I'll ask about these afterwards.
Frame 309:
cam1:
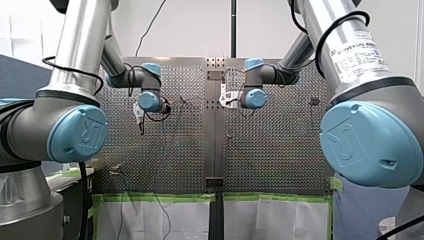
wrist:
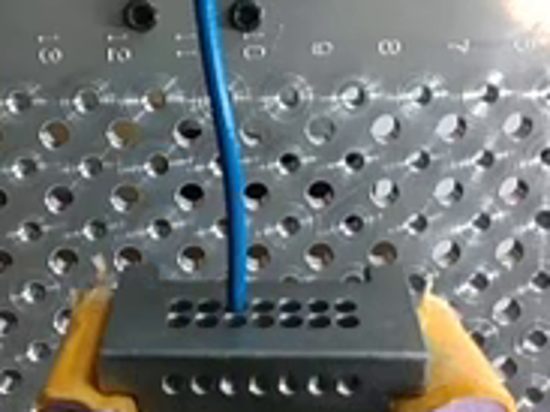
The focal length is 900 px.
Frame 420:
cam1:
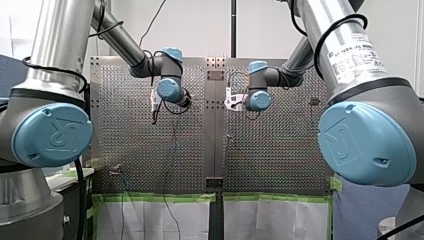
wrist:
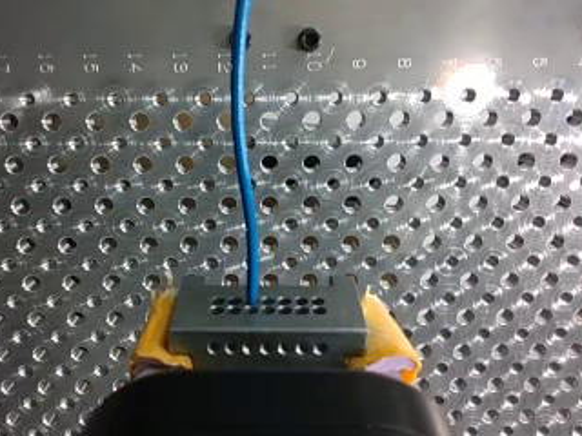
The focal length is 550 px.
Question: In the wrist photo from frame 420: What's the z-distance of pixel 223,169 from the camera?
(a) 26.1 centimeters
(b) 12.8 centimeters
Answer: a

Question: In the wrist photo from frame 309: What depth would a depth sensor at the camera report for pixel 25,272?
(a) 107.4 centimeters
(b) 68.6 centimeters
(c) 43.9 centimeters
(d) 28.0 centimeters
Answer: d

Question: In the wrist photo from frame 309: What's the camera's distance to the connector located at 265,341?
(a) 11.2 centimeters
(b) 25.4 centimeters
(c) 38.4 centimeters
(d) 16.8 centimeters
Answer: a

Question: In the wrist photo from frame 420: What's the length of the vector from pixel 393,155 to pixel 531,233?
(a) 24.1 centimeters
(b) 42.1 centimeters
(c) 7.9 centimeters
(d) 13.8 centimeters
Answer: c

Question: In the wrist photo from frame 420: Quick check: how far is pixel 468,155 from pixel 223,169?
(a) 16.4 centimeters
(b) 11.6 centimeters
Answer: b

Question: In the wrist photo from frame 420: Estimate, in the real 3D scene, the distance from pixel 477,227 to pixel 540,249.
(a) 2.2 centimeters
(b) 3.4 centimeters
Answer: b

